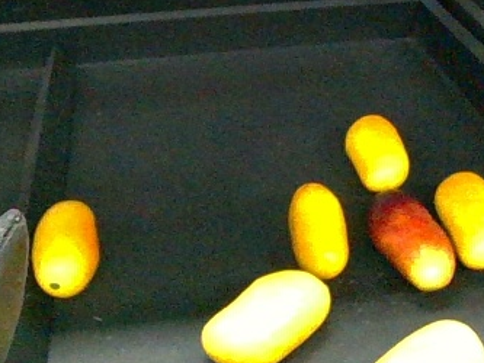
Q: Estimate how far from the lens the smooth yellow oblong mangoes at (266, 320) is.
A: Approximately 19.5 inches.
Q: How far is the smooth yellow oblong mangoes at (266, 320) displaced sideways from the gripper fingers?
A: Right 1.3 inches.
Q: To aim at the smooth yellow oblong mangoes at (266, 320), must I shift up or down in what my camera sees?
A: Down.
